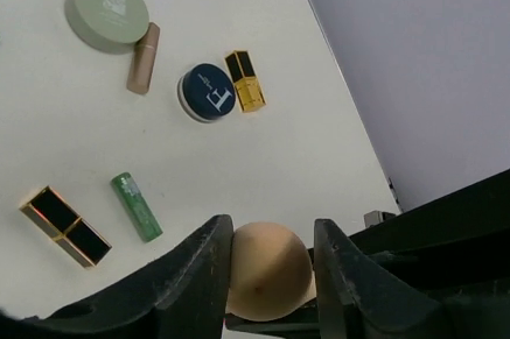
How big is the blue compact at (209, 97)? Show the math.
Actual span ≈ 6.4 cm
Edges: (198, 64), (217, 119)
Apparent span = √((217 − 198)² + (119 − 64)²) = 58 px
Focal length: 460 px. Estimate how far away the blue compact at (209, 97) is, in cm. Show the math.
Depth = focal length × actual span / apparent span = 460 × 6.4 / 58 = 50.8 cm
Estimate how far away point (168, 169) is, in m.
0.47
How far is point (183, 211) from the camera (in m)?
0.47
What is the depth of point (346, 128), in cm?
72.0
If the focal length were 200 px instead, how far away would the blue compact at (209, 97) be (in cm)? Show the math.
Depth = focal length × actual span / apparent span = 200 × 6.4 / 58 = 22.1 cm
